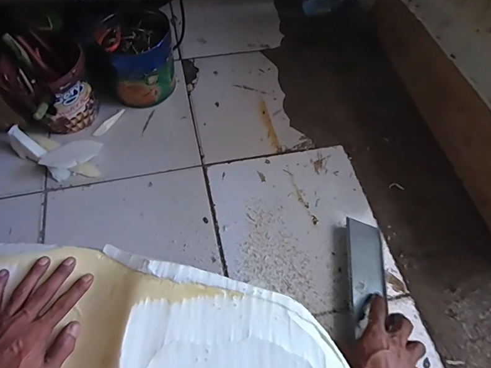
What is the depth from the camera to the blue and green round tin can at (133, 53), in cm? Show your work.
Edge pixels: (134, 11), (134, 107)
Actual size across the line of sight ≈ 20.4 cm
Size in the image = 107 - 11 = 96 px
Focal length ≈ 350 px
Depth = focal length * actual size / size in the image = 350 * 20.4 / 96 = 74.4 cm
